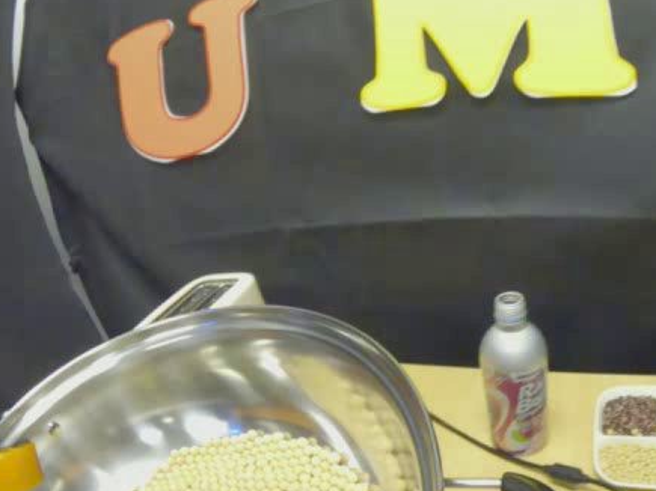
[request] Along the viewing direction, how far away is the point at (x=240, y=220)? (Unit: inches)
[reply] about 31.6 inches
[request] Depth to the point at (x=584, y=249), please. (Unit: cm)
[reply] about 58.5 centimeters
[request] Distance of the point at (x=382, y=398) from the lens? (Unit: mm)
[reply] about 201 millimeters
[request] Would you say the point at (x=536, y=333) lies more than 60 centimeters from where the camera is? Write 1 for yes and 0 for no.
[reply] 0
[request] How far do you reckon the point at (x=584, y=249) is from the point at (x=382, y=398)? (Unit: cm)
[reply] about 50.4 centimeters
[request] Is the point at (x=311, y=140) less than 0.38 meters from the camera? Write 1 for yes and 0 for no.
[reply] 0
